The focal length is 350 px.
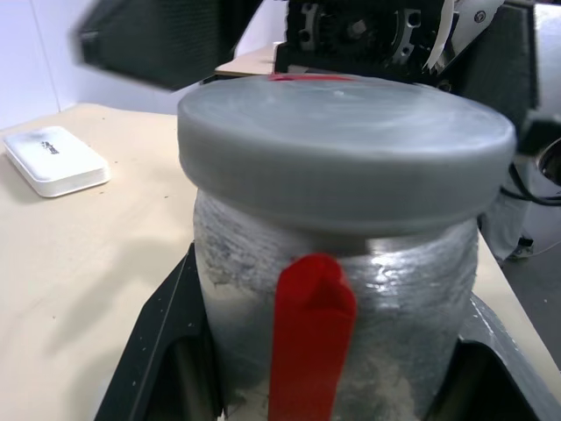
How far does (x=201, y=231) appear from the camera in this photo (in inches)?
2.41

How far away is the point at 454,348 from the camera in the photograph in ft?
0.199

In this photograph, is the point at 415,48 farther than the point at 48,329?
No

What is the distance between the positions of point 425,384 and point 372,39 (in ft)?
0.366

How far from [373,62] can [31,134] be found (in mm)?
463

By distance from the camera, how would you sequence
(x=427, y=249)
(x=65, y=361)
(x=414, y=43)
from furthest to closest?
(x=65, y=361)
(x=414, y=43)
(x=427, y=249)

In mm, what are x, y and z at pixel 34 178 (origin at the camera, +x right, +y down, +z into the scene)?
(-248, -34, 344)

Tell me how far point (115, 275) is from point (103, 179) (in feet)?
0.506

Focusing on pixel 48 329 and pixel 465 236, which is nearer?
pixel 465 236

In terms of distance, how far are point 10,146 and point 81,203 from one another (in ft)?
0.434

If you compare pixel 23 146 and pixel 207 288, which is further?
pixel 23 146

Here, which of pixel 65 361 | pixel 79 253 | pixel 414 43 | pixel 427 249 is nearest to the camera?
pixel 427 249

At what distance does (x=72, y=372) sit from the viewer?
7.96 inches

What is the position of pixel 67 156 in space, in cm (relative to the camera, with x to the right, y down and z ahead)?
(-24.0, -6.2, 38.4)

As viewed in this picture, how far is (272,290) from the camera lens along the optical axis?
2.20 inches

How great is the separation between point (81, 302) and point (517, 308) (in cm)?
34.1

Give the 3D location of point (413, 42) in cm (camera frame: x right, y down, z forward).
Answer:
(4.6, -5.9, 11.8)

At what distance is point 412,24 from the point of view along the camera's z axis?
0.117 metres

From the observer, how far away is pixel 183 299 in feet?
0.216

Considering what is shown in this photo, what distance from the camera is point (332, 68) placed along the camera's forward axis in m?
0.132

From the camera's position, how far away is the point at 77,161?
0.374m

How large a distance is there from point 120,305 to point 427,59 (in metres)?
0.240

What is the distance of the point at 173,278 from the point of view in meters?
0.072
